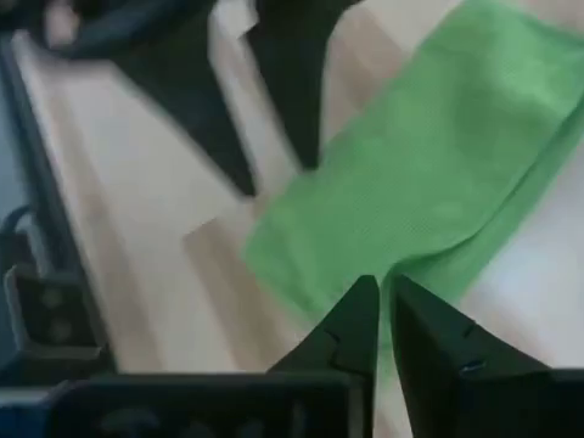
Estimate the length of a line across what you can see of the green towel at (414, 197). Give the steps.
Real span ≈ 19.9 cm
Edges: (303, 317), (568, 33)
Span in the image = sqrt((568 - 303)^2 + (317 - 33)^2) = 388 px
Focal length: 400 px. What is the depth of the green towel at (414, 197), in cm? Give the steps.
Distance from the camera = focal length * real span / span in the image = 400 * 19.9 / 388 = 20.5 cm
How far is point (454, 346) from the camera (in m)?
0.067
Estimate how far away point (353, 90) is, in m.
0.248
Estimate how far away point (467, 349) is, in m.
0.065
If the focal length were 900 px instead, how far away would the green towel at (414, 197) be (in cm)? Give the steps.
Distance from the camera = focal length * real span / span in the image = 900 * 19.9 / 388 = 46.2 cm
